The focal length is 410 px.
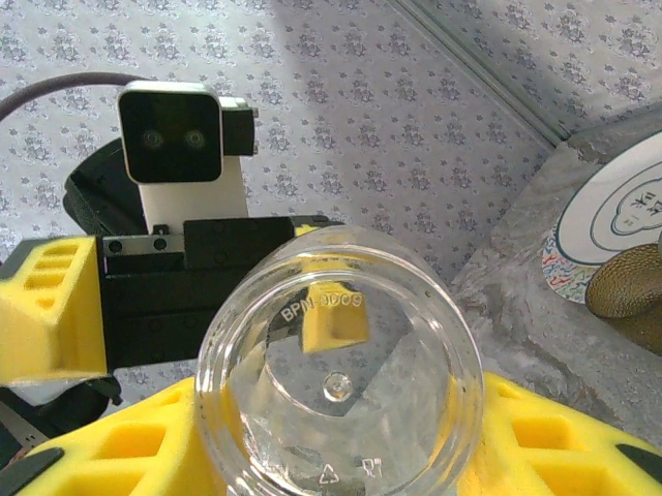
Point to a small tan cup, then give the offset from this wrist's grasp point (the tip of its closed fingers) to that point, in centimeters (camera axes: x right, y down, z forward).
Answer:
[628,280], offset (23.6, -1.0, 22.7)

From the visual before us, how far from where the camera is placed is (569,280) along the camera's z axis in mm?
463

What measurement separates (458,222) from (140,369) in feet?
2.14

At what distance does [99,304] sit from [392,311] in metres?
0.14

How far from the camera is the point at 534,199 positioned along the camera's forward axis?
2.292 feet

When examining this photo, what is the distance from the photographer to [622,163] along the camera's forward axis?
0.49 metres

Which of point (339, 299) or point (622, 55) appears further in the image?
point (622, 55)

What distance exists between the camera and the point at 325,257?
0.08m

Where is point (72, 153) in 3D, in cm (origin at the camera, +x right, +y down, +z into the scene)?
(-47.2, -17.3, 72.8)

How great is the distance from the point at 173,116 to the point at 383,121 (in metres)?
0.66

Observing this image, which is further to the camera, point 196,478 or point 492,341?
point 492,341

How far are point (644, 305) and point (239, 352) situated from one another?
324 millimetres

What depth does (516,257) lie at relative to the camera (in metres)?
0.62

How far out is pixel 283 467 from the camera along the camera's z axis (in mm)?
79

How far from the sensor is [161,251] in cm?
19.7

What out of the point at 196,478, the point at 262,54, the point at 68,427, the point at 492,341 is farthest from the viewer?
the point at 262,54

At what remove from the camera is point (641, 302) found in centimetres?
29.4

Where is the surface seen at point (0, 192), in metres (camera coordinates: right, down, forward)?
(-0.599, -0.101, 0.721)
